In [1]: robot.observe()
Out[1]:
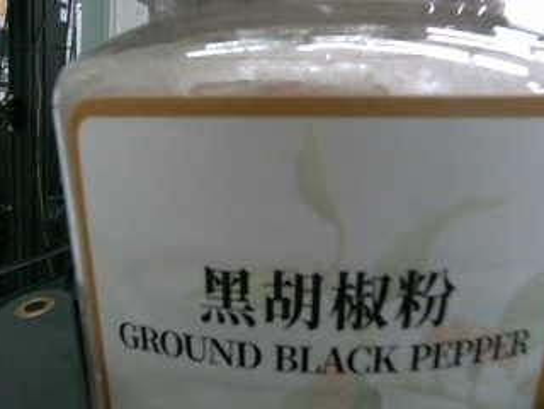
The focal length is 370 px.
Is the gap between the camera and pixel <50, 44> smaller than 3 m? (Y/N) Y
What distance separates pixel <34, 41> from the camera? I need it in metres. 1.106 m
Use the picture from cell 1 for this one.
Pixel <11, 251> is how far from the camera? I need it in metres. 1.254 m
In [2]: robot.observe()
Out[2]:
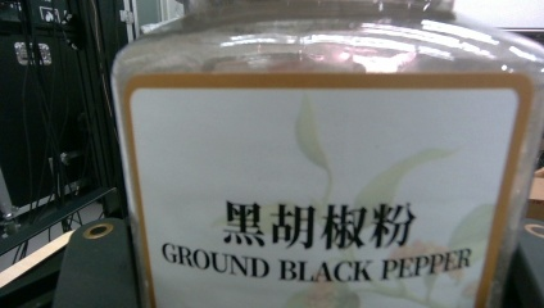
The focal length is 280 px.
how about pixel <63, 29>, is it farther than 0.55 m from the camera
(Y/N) Y
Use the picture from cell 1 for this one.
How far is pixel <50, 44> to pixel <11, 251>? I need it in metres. 0.706 m
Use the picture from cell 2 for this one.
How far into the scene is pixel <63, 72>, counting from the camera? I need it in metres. 0.982 m
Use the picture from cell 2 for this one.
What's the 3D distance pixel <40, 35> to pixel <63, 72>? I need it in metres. 0.143 m
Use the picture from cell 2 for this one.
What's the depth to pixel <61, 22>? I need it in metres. 0.929 m
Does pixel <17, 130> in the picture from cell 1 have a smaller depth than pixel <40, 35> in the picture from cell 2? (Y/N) N
